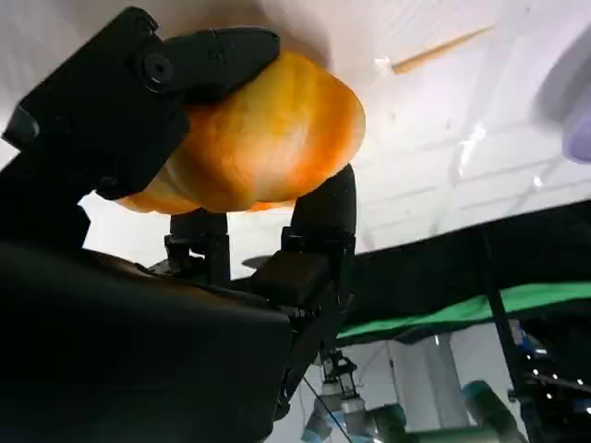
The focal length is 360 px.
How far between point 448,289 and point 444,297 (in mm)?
18

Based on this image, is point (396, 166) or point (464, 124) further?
point (396, 166)

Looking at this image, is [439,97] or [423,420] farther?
[423,420]

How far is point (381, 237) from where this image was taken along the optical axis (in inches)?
17.91

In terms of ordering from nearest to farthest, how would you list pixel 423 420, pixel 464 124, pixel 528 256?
1. pixel 464 124
2. pixel 528 256
3. pixel 423 420

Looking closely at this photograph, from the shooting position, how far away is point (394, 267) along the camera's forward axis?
0.718 metres

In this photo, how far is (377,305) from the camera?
74.2 cm

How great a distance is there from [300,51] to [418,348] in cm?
157.8

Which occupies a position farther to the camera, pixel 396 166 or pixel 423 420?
pixel 423 420

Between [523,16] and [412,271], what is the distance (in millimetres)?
607

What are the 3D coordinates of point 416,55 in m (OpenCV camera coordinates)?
(0.053, -0.074, 0.158)

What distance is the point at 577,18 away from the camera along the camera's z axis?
151 mm

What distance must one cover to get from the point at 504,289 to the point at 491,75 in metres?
0.632

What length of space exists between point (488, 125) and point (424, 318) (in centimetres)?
61.4

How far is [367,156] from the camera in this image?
243 mm

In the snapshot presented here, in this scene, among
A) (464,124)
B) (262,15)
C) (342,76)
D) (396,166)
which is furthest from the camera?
(396,166)

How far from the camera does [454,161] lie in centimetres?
27.0

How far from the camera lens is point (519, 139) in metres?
0.252

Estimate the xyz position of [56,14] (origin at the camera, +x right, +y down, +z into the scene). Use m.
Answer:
(-0.079, -0.069, 0.118)

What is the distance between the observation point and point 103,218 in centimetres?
28.2

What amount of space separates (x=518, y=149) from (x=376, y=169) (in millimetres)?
107

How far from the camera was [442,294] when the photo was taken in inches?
28.33

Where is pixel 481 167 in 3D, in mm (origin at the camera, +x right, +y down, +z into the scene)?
(149, -46, 289)
